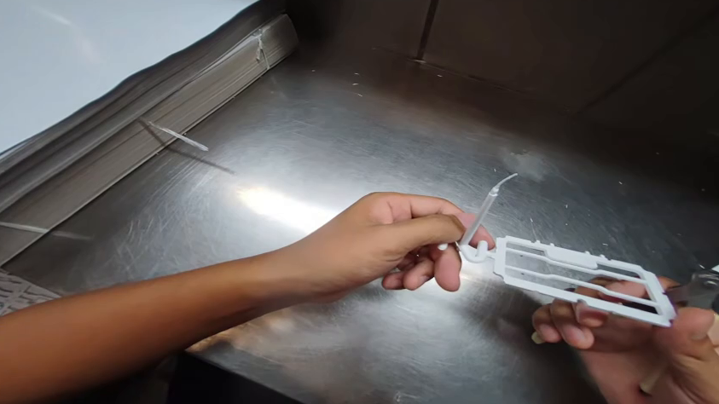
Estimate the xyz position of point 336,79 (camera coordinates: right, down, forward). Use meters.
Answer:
(-0.031, -0.228, 0.382)

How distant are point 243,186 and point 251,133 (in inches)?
3.78

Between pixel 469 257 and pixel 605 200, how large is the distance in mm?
281

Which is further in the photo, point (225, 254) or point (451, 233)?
point (225, 254)

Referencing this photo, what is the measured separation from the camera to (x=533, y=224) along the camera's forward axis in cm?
29.1

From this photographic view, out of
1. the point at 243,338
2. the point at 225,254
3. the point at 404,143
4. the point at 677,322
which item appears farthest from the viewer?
the point at 404,143

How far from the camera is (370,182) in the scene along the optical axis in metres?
0.303

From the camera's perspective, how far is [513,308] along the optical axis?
0.832ft

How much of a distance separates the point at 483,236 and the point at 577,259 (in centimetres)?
5.8

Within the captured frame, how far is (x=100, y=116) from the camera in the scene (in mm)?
245

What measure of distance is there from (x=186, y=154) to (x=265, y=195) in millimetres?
119

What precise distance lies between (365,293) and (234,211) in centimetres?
17.1

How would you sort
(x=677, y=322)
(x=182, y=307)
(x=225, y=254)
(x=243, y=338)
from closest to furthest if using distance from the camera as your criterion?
1. (x=677, y=322)
2. (x=182, y=307)
3. (x=243, y=338)
4. (x=225, y=254)

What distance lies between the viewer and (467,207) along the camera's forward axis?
11.64 inches

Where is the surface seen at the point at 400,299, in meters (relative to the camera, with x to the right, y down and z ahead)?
(0.039, 0.121, 0.253)

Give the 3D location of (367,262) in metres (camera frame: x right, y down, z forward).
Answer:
(0.005, 0.044, 0.148)

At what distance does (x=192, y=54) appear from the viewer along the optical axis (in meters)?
0.279

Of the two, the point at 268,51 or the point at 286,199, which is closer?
the point at 286,199

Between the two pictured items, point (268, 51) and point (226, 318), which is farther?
point (268, 51)

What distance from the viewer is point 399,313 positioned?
24.7 centimetres

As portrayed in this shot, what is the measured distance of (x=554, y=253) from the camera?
16.3cm

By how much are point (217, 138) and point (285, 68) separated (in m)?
0.177

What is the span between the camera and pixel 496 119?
355 millimetres
